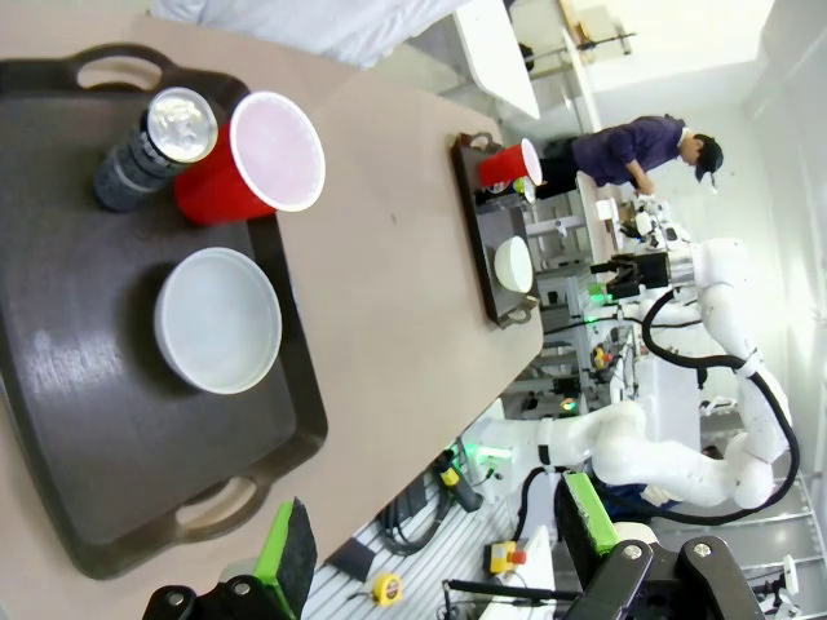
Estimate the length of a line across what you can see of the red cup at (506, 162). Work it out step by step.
True size ≈ 12.4 cm
Edge pixels: (480, 163), (539, 161)
Size in pixels = √((539 - 480)² + (163 - 161)²) = 59 px
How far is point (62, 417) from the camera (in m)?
0.259
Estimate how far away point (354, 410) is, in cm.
53.9
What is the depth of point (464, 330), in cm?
80.4
